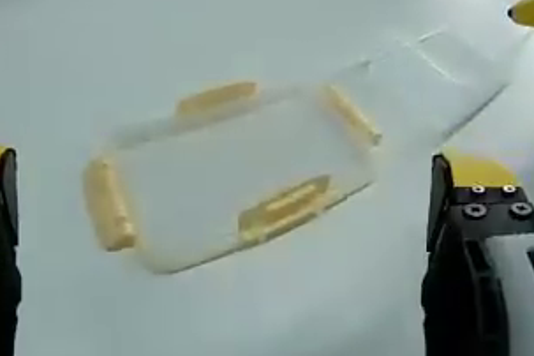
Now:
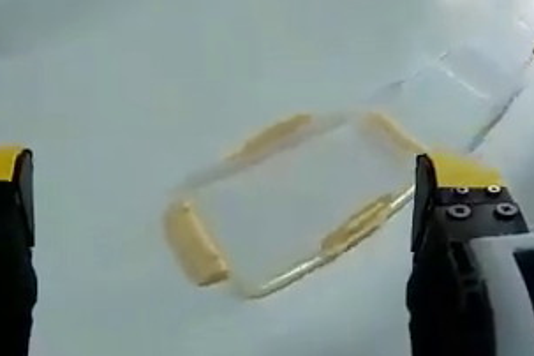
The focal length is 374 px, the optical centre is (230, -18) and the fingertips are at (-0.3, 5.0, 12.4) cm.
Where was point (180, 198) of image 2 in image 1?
[102, 154]
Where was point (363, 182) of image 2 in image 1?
[300, 162]
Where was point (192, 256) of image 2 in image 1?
[103, 217]
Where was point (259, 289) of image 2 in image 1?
[169, 265]
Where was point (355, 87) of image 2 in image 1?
[319, 64]
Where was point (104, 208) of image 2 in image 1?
[32, 160]
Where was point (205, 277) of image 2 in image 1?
[112, 242]
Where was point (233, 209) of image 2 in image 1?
[155, 172]
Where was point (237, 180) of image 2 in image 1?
[166, 143]
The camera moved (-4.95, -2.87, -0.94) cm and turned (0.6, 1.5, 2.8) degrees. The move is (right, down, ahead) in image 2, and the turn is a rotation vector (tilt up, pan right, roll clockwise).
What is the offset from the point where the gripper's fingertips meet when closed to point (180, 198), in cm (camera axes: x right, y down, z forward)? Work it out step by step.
Match in image 1: (102, 154)
Lens distortion: too large to triangulate
Depth ≈ 23.7 cm
Right of the camera ≈ -3.6 cm
Down from the camera ≈ 15.7 cm
From the fingertips = (right, down, depth) - fingertips = (-3.6, 15.7, 23.7) - (-0.3, 5.0, 12.4) = (-3.3, 10.7, 11.3) cm
Would the fingertips close on that exact spot? no
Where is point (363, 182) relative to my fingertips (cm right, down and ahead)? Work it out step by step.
Match in image 1: (300, 162)
Lens distortion: too large to triangulate
Depth ≈ 24.6 cm
Right of the camera ≈ 10.3 cm
Down from the camera ≈ 15.5 cm
From the fingertips = (right, down, depth) - fingertips = (10.3, 15.5, 24.6) - (-0.3, 5.0, 12.4) = (10.6, 10.5, 12.2) cm
Would the fingertips close on that exact spot? no
